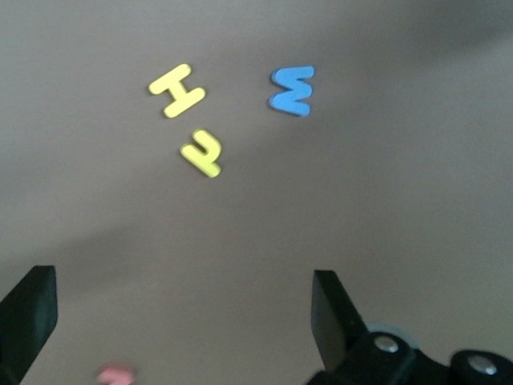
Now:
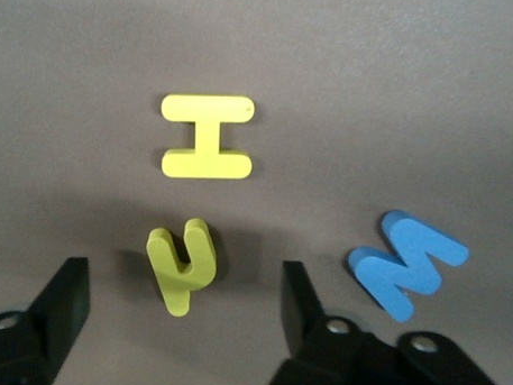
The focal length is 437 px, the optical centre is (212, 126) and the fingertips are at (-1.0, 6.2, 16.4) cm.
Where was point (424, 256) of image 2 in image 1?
[297, 80]
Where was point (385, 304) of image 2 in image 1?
[295, 112]
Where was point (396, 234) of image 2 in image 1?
[279, 79]
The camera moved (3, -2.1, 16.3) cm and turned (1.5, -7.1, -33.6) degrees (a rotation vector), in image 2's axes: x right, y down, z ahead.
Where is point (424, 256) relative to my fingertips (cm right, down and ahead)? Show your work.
Same point in image 1: (297, 80)
Lens distortion: small
With the camera's turn undone = (297, 80) rotated by (-1.5, 7.1, 33.6) degrees = (360, 162)
Parallax in y = 162 - 256 = -94 px
Pixels from centre = 162 - 126 = 36 px
Depth = (focal length * move down - pixels from centre * move ahead) / parallax = (437 * (-2.1) - 36 * 16.3) / (-94) = (-917.7 - 586.8) / (-94) = -1504.5 / (-94) = 16.0 cm
Right of the camera = (x - centre x) * depth / focal length = (424 - 212) * 16.0 / 437 = 7.8 cm
Down from the camera = (y - centre y) * depth / focal length = (256 - 126) * 16.0 / 437 = 4.8 cm
From the fingertips = (right, down, depth) - fingertips = (7.8, 4.8, 16.0) - (-1.0, 6.2, 16.4) = (8.8, -1.4, -0.4) cm
Would the fingertips close on that exact spot? no
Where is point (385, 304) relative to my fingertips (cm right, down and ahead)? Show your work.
Same point in image 1: (295, 112)
Lens distortion: small
With the camera's turn undone = (295, 112) rotated by (-1.5, 7.1, 33.6) degrees = (340, 188)
Parallax in y = 188 - 304 = -116 px
Pixels from centre = 188 - 126 = 62 px
Depth = (focal length * move down - pixels from centre * move ahead) / parallax = (437 * (-2.1) - 62 * 16.3) / (-116) = (-917.7 - 1010.6) / (-116) = -1928.3 / (-116) = 16.6 cm
Right of the camera ≈ 6.7 cm
Down from the camera ≈ 6.9 cm
From the fingertips = (right, down, depth) - fingertips = (6.7, 6.9, 16.6) - (-1.0, 6.2, 16.4) = (7.7, 0.7, 0.2) cm
Would the fingertips close on that exact spot? no
